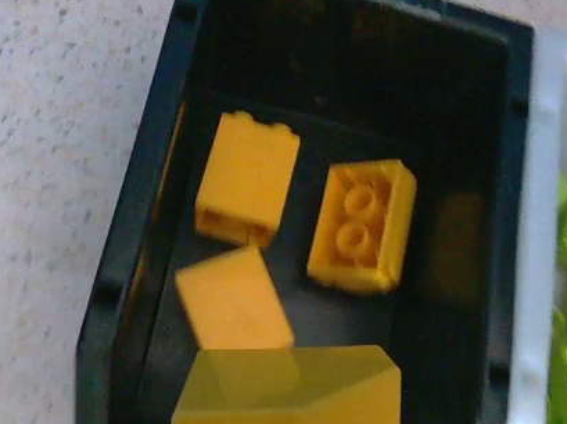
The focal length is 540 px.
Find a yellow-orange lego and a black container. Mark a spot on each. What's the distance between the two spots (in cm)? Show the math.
Yellow-orange lego: pixel (247, 179), depth ≈ 20.1 cm
Black container: pixel (376, 69), depth ≈ 20.6 cm
Gap in the image plane ≈ 6.5 cm
Depth gap = 20.6 − 20.1 = 0.5 cm
Distance = √(gap in the image plane² + depth gap²) = √(6.5² + 0.5²) = 6.5 cm
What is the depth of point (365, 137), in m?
0.25
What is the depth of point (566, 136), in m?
0.23
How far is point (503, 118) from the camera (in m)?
0.17
